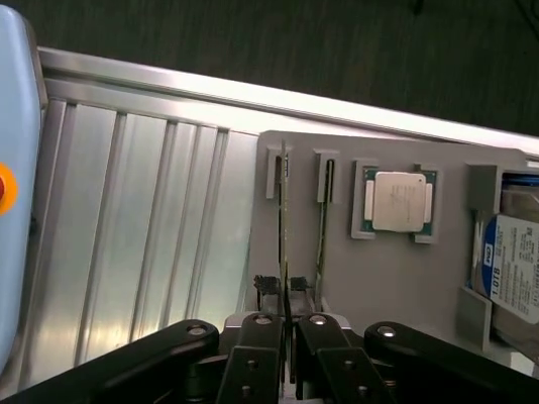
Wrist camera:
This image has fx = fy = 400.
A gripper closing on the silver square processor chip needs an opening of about 3.7 centimeters.
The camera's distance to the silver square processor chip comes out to 28.5 centimeters.
